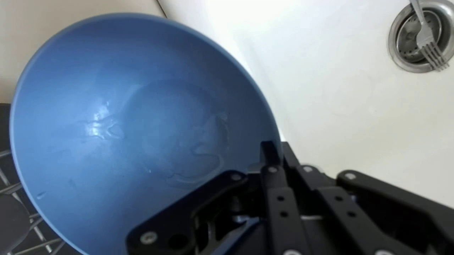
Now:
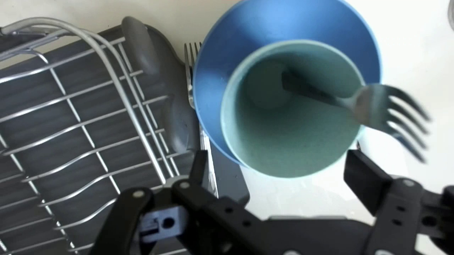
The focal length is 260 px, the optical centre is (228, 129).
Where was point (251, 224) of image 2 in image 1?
on the gripper
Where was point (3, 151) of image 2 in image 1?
out of view
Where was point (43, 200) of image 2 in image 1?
out of view
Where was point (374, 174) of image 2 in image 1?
on the gripper
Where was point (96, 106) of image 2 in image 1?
out of view
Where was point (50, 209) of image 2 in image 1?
out of view
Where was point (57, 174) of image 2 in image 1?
out of view
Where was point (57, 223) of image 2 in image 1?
out of view
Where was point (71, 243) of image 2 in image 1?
out of view
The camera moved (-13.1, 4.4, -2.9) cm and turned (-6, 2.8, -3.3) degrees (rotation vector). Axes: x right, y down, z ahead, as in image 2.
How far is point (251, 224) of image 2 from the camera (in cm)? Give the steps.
In image 1: it moves with the camera, so can't triangulate
Depth by eye ≈ 8.4 cm
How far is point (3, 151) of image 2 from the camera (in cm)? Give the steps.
In image 1: out of view, so can't triangulate
Depth by eye ≈ 28.3 cm
